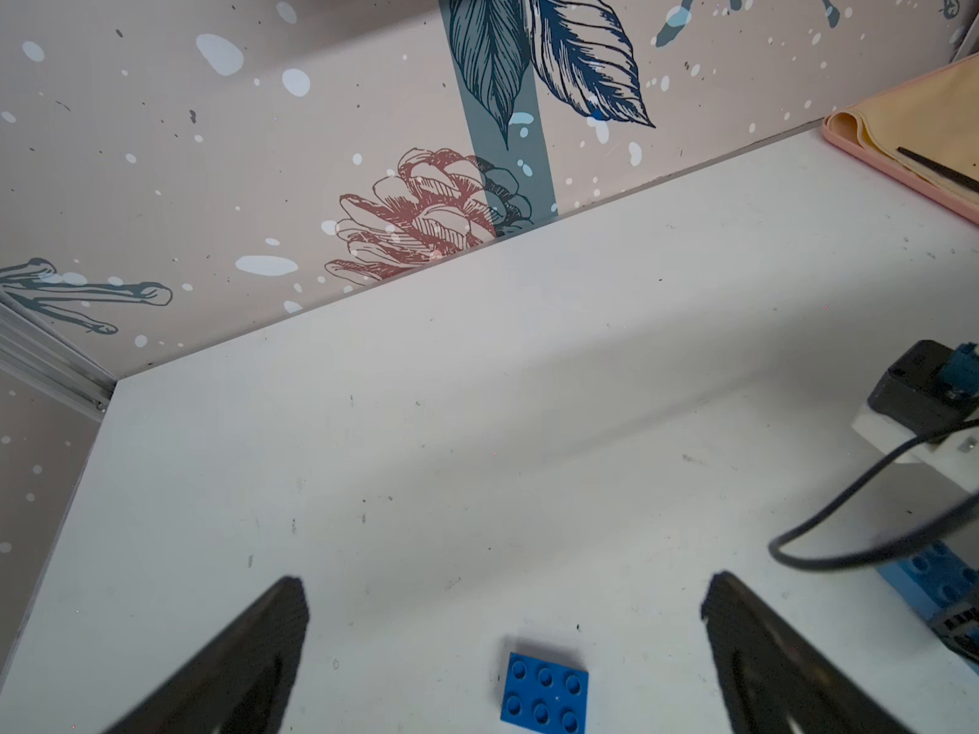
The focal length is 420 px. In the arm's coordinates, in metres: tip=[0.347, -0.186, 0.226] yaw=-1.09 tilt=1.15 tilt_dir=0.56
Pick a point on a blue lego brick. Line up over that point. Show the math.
Blue lego brick: at (545, 699)
Going straight down, the gripper lands at: (558, 666)
Gap right in the image ≈ -0.009 m
Gap up in the image ≈ -0.015 m
Image right, in the arm's axes = (cos(yaw), sin(yaw)) = (cos(-1.09), sin(-1.09)) = (0.462, -0.887)
Image up, in the arm's axes = (-sin(yaw), cos(yaw)) = (0.887, 0.462)
Move = gap right × image right + gap up × image up = -0.009 × (0.462, -0.887) + (-0.015) × (0.887, 0.462) = (-0.017, 0.001) m
Goal = tip + move = (0.347, -0.186) + (-0.017, 0.001) = (0.330, -0.185) m
Length of the move = √((-0.017)² + 0.001²) = 0.017 m
Lined up before the move (within 0.02 m)? 0.017 < 0.02, so yes
